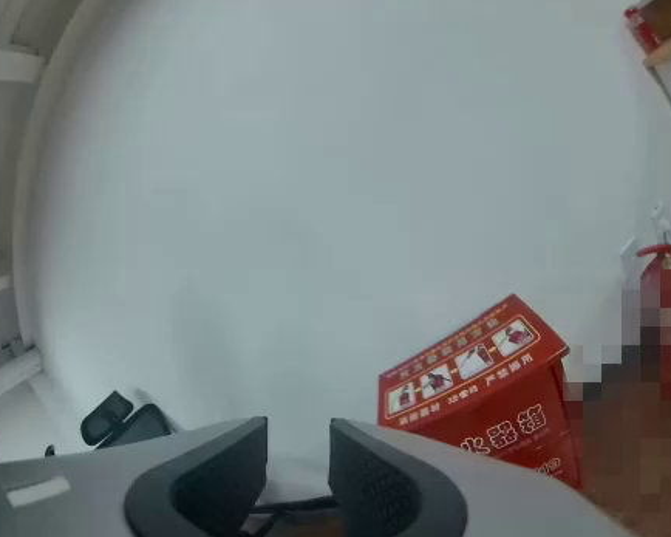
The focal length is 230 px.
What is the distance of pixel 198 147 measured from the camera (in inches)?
20.01

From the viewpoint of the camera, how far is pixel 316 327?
53.8cm

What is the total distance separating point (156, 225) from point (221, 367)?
0.467m

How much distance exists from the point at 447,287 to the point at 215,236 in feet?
1.789

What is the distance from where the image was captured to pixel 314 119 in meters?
0.464

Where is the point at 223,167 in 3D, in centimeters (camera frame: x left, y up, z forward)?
(25.6, 24.8, 51.0)

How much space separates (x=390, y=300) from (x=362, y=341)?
115 millimetres

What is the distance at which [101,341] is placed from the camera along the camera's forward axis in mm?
700

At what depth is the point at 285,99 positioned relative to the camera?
464 millimetres

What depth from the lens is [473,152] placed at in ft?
1.384

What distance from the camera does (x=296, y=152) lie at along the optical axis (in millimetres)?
483

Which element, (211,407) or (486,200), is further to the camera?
(211,407)

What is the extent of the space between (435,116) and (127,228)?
86.2 centimetres

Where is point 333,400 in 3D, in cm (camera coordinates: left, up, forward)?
(-0.1, -35.0, 56.3)

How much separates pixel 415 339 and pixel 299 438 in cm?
48.6

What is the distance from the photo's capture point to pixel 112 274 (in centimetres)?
61.7

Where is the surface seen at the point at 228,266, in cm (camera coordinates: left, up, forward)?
(26.7, 1.0, 54.9)

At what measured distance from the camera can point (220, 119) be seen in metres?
0.490

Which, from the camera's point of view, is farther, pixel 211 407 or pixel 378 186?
pixel 211 407

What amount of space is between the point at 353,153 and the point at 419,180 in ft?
0.454
